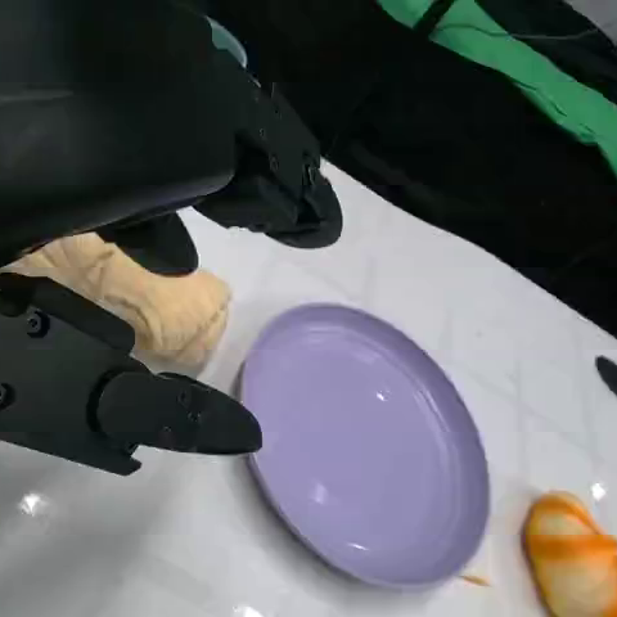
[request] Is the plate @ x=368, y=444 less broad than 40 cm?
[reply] yep
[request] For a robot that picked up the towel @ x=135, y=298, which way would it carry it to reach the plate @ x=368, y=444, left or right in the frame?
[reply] right
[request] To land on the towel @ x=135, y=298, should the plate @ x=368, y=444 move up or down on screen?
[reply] up
